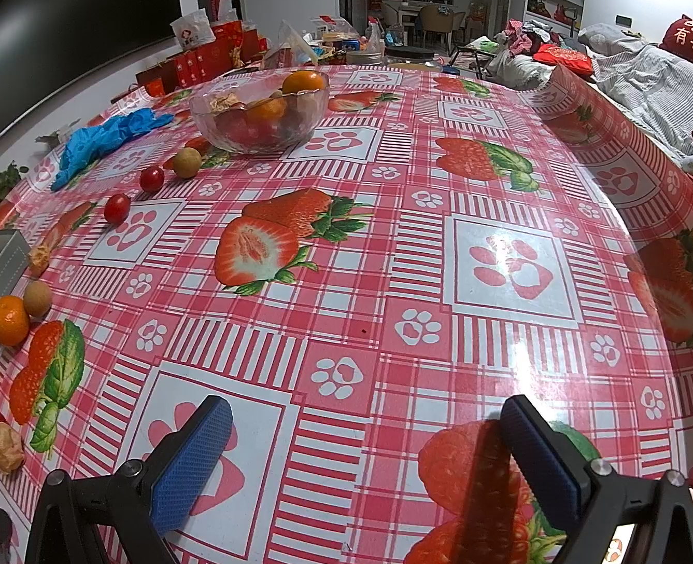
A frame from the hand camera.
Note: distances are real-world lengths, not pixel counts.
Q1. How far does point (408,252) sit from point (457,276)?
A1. 3 cm

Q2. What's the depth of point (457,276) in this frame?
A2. 15 cm

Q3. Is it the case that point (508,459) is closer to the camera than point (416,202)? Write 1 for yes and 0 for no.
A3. 1

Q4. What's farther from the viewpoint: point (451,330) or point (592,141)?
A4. point (592,141)

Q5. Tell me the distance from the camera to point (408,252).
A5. 16 cm

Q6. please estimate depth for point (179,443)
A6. 7 cm

